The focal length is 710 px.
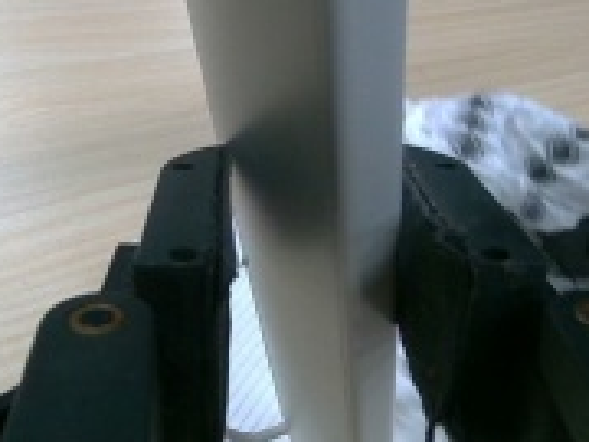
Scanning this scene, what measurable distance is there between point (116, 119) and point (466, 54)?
0.256 meters

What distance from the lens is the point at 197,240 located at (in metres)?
0.079

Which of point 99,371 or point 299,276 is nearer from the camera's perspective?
point 99,371

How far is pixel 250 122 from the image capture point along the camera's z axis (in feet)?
0.324

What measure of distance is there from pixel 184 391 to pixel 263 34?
0.136 ft

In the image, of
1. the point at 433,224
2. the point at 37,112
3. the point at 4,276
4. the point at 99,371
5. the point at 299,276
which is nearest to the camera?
the point at 99,371

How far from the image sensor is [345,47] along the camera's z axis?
0.070m

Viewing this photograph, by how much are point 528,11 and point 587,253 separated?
0.380m

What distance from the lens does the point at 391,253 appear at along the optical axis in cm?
9.4

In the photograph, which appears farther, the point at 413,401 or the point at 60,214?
the point at 60,214

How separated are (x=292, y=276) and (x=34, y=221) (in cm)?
21.7

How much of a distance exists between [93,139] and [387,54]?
302mm

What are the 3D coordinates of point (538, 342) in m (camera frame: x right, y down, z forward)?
(0.025, 0.012, 0.076)

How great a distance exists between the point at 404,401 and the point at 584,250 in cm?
8.0

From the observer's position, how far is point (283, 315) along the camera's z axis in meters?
0.144

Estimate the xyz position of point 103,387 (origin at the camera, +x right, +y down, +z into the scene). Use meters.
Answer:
(-0.016, 0.014, 0.061)

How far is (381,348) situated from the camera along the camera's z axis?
108 millimetres

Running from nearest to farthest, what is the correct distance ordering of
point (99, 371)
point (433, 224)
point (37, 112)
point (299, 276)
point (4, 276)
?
point (99, 371) → point (433, 224) → point (299, 276) → point (4, 276) → point (37, 112)

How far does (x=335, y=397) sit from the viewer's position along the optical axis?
5.05 inches

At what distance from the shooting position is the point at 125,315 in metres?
0.071

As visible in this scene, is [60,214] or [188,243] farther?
[60,214]

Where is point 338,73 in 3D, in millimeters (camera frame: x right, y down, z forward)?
(4, -15, 73)

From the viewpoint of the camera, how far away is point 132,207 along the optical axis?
0.320m
